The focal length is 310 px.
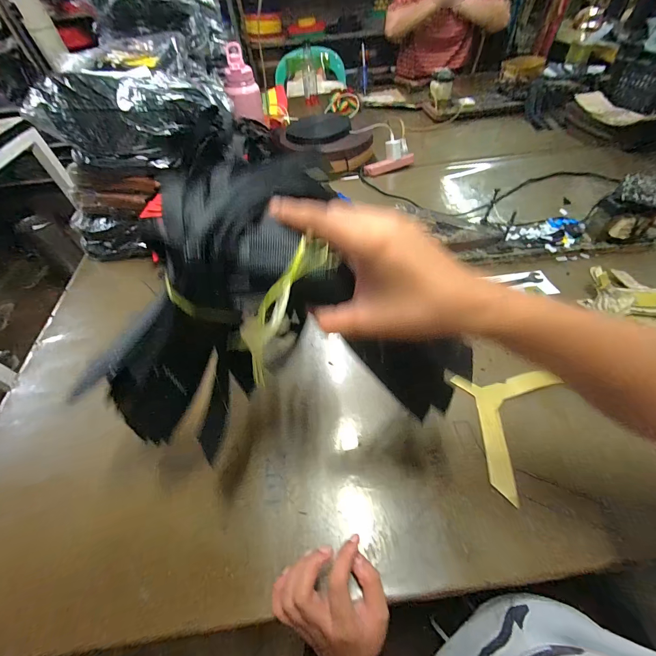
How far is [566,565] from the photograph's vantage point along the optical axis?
0.314 m

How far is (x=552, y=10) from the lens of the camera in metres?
1.699

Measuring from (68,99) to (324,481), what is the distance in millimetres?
706

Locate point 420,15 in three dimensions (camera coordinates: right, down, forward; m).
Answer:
(0.424, -1.436, 1.426)

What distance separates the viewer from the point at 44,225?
5.824 feet

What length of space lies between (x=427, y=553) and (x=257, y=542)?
188 mm

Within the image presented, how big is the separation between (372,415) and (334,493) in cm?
10.7

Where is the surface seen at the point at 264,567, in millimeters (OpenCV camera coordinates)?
(-69, 258, 334)

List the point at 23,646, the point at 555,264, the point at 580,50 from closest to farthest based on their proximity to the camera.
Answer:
the point at 23,646
the point at 555,264
the point at 580,50

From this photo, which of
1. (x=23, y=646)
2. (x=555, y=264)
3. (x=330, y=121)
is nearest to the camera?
(x=23, y=646)

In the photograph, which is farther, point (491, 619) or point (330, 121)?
point (330, 121)

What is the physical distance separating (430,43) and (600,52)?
0.749 m

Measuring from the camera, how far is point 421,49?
59.14 inches

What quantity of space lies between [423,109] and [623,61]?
1.963 feet

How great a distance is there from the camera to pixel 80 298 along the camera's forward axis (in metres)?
0.661

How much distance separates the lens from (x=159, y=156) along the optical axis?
595 mm

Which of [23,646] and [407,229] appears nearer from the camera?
[407,229]

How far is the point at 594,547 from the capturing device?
1.047 ft

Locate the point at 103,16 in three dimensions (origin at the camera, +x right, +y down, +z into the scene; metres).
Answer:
(-0.576, -0.799, 0.796)

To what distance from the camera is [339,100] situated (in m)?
1.242

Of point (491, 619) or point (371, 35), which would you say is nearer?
point (491, 619)

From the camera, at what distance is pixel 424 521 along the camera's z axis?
0.355 m

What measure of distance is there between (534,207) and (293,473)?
76.7cm
